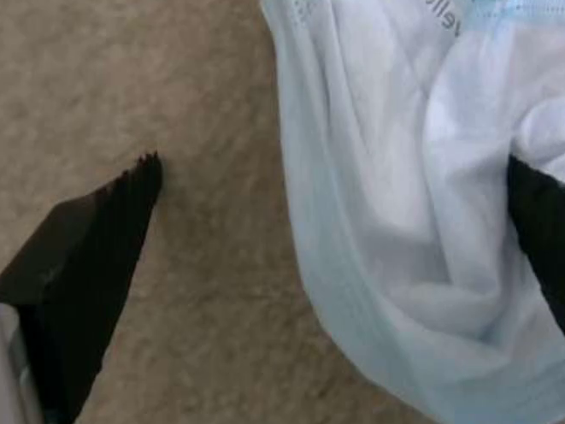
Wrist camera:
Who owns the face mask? I can't tell from the photo who owns the face mask.
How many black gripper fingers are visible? Two black gripper fingers are visible.
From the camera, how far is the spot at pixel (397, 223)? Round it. 4 inches
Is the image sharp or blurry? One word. Blurry
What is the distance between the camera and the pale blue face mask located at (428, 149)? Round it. 4 inches
